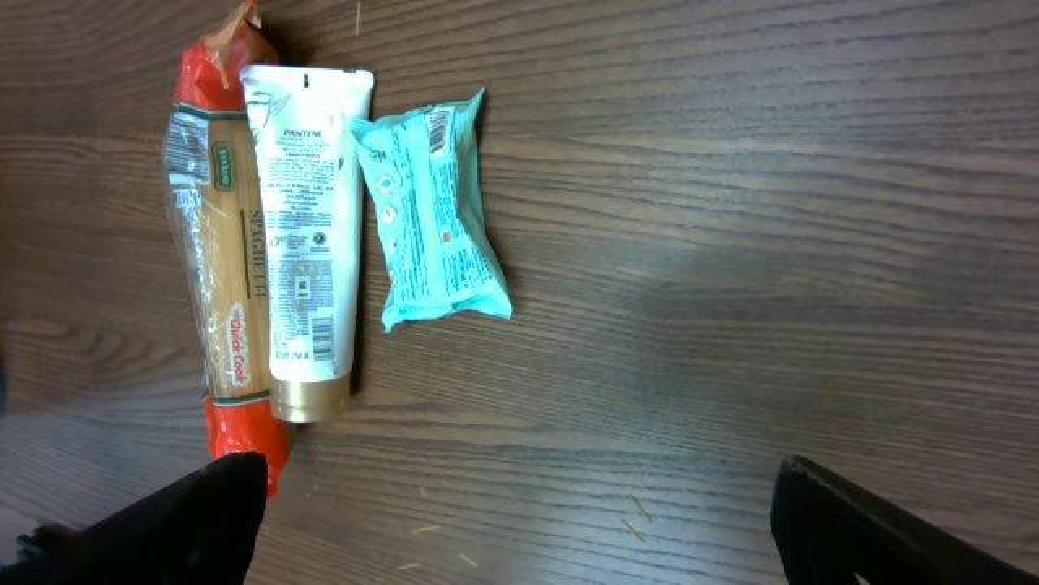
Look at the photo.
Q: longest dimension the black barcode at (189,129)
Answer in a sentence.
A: The estimated length of the black barcode at (189,129) is 3.7 cm.
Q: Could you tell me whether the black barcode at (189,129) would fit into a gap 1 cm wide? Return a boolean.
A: false
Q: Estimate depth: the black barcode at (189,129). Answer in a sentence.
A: The camera sees the black barcode at (189,129) at a depth of 30.5 cm.
